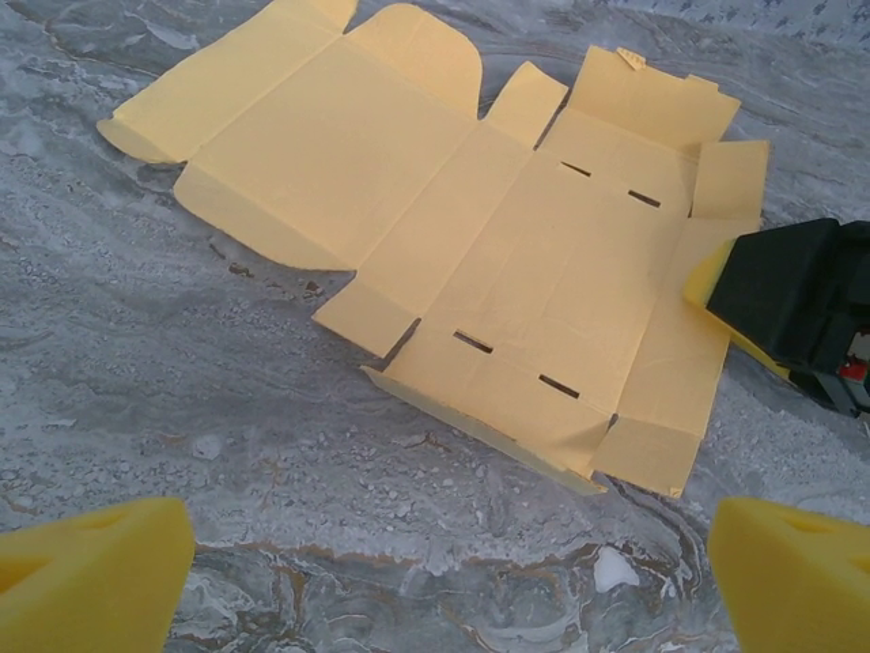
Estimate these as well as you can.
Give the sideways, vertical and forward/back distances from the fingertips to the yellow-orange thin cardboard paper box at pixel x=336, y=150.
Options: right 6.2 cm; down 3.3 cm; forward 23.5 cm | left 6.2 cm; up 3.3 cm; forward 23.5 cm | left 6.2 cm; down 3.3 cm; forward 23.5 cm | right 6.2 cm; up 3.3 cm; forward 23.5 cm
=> left 6.2 cm; up 3.3 cm; forward 23.5 cm
